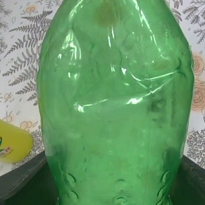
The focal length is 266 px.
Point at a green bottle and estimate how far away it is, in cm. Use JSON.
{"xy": [114, 125], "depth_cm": 8.9}
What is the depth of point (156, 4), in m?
0.091
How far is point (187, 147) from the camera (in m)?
0.307
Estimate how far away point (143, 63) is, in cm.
8.8
